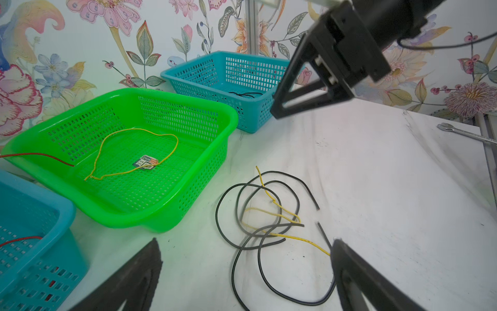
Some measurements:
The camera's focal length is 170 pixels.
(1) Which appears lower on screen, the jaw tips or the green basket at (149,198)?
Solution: the jaw tips
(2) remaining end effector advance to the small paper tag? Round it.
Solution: around 11in
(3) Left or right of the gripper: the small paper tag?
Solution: left
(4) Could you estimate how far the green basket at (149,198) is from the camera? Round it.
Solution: around 12in
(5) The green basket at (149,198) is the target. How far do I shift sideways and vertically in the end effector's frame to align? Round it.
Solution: left by 7in, down by 5in
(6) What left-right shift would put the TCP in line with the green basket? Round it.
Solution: left by 7in
